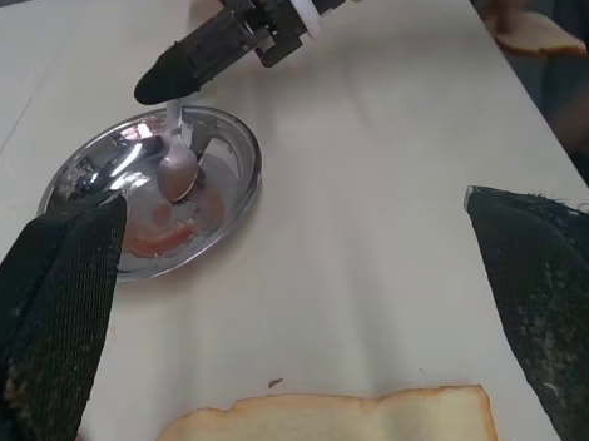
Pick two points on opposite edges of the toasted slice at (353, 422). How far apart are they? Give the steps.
Physical size ≈ 12.2 cm
Endpoints: (176, 422), (491, 422)
Apparent size = 491 − 176 = 315 px
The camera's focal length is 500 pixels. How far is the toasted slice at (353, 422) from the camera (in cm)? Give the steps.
Distance from the camera = focal length × physical size ÷ apparent size = 500 × 12.2 ÷ 315 = 19.4 cm
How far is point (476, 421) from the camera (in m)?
0.176
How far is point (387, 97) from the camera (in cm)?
33.5
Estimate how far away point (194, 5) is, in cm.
51.3
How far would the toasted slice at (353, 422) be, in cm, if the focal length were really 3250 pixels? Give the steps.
Distance from the camera = focal length × physical size ÷ apparent size = 3250 × 12.2 ÷ 315 = 125.9 cm
